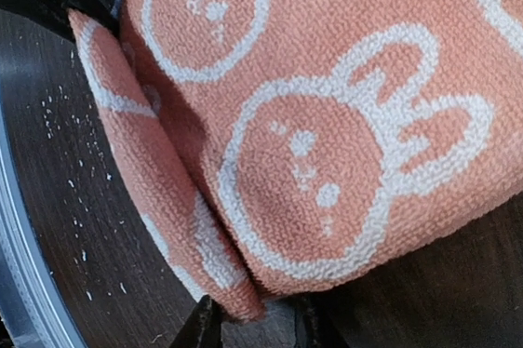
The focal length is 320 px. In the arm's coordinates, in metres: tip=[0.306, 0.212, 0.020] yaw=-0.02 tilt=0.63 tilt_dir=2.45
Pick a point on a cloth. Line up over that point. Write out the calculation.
Cloth: at (319, 87)
Going straight down, the gripper lands at: (258, 308)
Offset right in the image ≈ 0.022 m
Offset up in the image ≈ 0.066 m
Image right, in the arm's axes = (cos(yaw), sin(yaw)) = (cos(-0.02), sin(-0.02)) = (1.000, -0.020)
Image up, in the arm's axes = (-sin(yaw), cos(yaw)) = (0.020, 1.000)
Move = offset right × image right + offset up × image up = 0.022 × (1.000, -0.020) + 0.066 × (0.020, 1.000) = (0.023, 0.066) m
Target = tip + move = (0.306, 0.212) + (0.023, 0.066) = (0.329, 0.278) m
Length of the move = √(0.023² + 0.066²) = 0.070 m
Already lined up (within 0.02 m)? 0.070 ≥ 0.02, so no
